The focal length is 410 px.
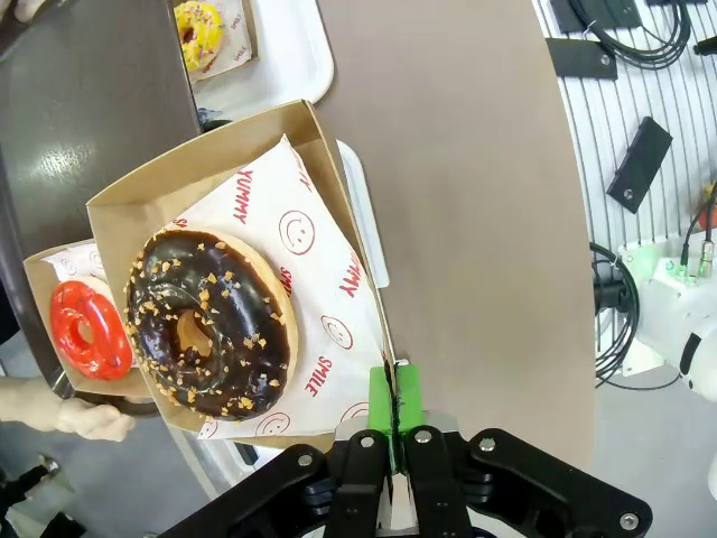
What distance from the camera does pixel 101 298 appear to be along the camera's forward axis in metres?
0.27

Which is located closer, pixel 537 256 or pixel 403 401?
pixel 403 401

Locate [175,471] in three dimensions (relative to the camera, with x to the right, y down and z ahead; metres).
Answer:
(-1.043, 1.128, 1.981)

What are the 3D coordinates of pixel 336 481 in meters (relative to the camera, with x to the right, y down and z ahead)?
(-0.005, 0.053, 0.095)

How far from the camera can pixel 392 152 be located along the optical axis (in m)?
0.44

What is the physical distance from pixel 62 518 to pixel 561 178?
4.51 meters

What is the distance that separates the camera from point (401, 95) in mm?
417

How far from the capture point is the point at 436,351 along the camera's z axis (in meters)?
0.50

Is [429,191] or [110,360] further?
[429,191]

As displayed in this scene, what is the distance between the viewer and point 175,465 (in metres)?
1.96

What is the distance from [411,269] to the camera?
476 millimetres

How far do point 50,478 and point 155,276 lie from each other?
373.4 centimetres

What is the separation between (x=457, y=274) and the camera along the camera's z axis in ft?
1.54

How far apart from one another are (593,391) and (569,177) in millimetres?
300

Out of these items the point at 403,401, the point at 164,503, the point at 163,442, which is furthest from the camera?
the point at 164,503

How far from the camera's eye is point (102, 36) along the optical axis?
9.44 inches

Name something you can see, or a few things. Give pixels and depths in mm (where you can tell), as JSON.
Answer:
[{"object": "chocolate donut", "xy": [207, 325], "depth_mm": 154}, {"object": "brown cardboard box", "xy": [325, 168]}, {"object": "red donut", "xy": [91, 327]}]

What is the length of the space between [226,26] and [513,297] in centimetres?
47.9
